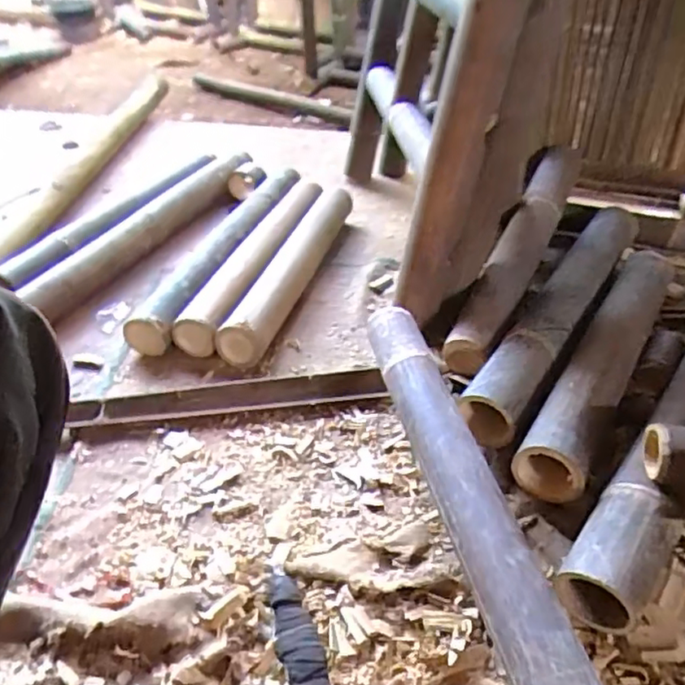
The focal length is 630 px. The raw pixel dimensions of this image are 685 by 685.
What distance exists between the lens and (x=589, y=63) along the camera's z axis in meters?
1.149

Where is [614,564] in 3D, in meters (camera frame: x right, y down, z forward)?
(0.247, 0.202, 0.573)

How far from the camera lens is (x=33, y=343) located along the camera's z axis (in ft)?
1.406

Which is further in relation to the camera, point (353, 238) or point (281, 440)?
point (353, 238)

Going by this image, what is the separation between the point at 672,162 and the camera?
3.915 ft

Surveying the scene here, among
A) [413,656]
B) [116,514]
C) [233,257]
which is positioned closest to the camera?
[413,656]

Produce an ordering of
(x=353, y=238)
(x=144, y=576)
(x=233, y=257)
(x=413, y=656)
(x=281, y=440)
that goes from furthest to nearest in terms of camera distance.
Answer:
1. (x=353, y=238)
2. (x=233, y=257)
3. (x=281, y=440)
4. (x=144, y=576)
5. (x=413, y=656)

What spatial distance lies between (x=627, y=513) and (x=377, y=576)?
0.844 ft

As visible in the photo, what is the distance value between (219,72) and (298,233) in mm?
1488

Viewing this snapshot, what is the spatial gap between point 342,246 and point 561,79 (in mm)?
515

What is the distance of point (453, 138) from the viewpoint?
777mm

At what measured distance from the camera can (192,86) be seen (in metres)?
2.352

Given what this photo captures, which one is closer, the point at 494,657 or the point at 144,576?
the point at 494,657

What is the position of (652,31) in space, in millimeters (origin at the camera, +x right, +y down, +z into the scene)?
(528, -531, 1075)

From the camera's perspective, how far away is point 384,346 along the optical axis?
78.5 cm

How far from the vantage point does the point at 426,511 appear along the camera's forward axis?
72.6cm

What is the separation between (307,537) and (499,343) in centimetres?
36.6

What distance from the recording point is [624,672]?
0.575 meters

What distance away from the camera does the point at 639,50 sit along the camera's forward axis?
1.112 meters

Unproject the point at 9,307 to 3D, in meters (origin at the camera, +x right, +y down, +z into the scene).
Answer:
(-0.222, -0.024, 0.420)

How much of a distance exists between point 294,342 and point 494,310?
303 mm

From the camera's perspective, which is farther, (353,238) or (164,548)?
(353,238)

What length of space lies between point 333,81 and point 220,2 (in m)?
0.692
